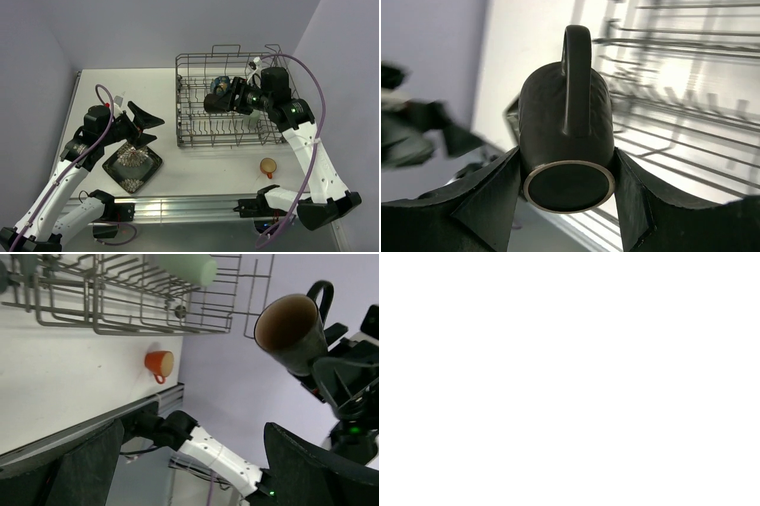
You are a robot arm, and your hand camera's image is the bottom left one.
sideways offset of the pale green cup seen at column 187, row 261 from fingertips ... 3 centimetres to the left
